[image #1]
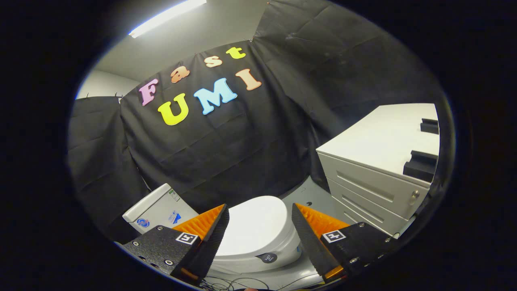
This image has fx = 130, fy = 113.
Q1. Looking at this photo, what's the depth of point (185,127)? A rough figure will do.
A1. About 41 inches

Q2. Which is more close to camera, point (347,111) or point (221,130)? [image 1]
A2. Point (347,111)

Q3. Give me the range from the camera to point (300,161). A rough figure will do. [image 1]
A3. About 46 inches

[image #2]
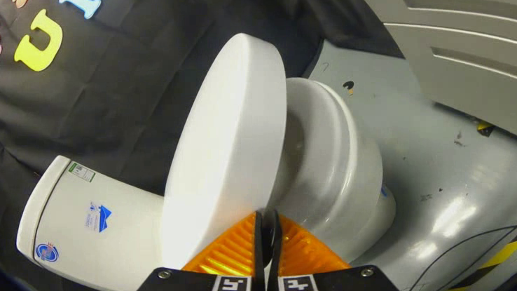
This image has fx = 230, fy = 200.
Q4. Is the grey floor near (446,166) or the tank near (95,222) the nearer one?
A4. The tank

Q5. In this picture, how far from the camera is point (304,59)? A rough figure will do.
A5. About 38 inches

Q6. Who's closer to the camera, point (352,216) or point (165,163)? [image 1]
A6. Point (352,216)

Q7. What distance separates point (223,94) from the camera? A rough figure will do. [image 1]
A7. About 43 inches

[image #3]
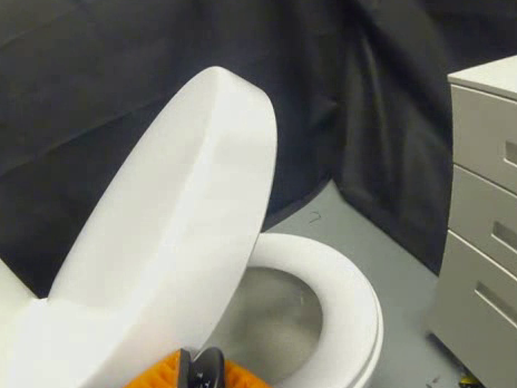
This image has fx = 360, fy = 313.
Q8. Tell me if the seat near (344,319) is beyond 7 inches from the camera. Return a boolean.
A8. True

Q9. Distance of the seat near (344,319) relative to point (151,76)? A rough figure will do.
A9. About 34 inches

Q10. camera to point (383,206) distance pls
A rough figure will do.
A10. About 41 inches

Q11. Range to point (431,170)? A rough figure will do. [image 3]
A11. About 39 inches

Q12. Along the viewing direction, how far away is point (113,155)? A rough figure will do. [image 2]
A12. About 36 inches

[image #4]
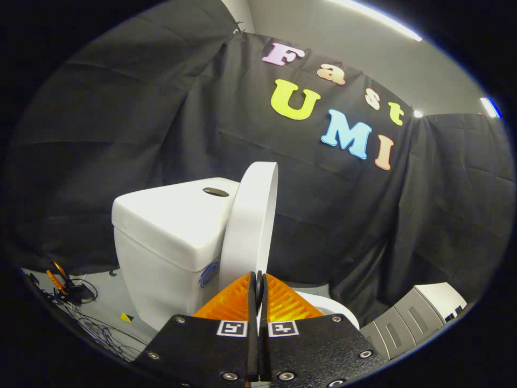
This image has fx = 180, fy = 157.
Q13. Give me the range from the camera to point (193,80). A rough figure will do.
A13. About 32 inches

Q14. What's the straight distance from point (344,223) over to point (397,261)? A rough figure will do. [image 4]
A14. About 20 inches

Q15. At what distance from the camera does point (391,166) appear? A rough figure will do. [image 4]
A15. About 43 inches

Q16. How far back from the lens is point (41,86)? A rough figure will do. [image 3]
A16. About 31 inches

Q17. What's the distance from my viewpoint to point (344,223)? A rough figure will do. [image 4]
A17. About 41 inches

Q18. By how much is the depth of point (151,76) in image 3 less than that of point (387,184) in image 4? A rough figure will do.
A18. 7 inches

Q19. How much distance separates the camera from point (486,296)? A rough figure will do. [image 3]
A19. About 16 inches

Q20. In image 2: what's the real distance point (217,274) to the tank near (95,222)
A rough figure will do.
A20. About 14 inches

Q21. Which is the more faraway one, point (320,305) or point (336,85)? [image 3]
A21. Point (336,85)

